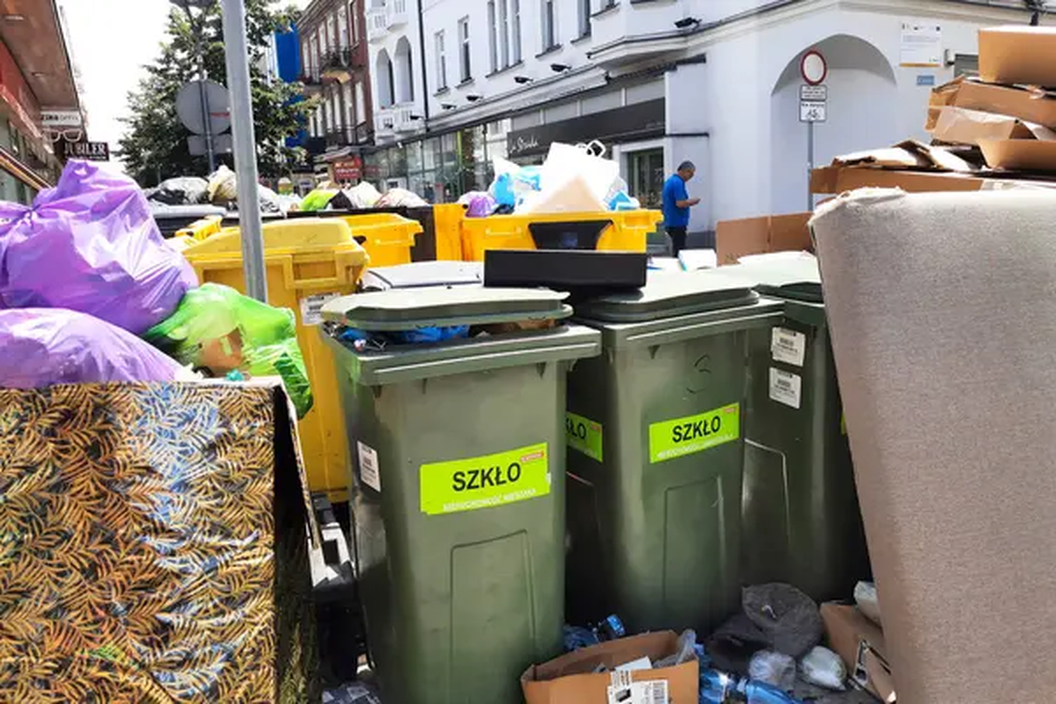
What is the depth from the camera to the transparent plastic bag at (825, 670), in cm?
246.3
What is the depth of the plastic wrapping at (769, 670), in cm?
243.8
